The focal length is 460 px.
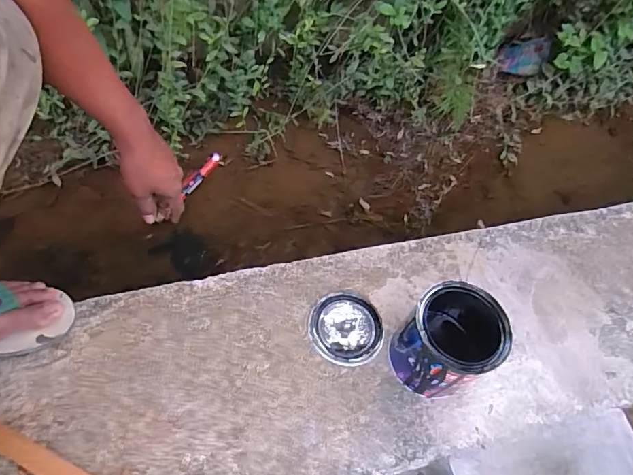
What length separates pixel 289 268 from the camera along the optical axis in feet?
2.22

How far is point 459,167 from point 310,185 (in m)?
0.60

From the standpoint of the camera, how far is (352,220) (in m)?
1.61

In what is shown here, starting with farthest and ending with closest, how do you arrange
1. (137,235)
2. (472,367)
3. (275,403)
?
1. (137,235)
2. (275,403)
3. (472,367)

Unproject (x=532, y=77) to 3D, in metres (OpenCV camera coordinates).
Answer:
(0.870, -0.649, 1.915)

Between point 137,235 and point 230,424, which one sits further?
point 137,235

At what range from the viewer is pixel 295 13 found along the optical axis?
1.40 metres

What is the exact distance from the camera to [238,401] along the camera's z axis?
22.45 inches

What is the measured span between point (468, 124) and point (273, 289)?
58.61 inches

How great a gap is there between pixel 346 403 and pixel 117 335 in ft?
1.01

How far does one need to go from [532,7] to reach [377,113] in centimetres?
78.5

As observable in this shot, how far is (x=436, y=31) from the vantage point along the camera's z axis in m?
1.62

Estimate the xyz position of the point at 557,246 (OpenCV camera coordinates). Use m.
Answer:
(0.394, 0.015, 0.779)

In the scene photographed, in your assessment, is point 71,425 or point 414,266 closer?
point 71,425

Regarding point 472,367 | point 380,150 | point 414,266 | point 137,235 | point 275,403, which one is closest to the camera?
point 472,367

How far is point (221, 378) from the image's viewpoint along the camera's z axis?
58.2 centimetres

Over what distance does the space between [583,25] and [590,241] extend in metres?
1.49

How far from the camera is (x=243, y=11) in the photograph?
131.9 cm

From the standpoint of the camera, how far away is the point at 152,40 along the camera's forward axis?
1205 millimetres

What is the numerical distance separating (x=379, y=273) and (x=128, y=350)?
36.7 centimetres

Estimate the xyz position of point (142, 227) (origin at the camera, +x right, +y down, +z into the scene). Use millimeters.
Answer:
(-580, -33, 1501)

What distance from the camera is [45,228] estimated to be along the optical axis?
1.43m

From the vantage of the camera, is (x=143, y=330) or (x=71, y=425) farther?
(x=143, y=330)
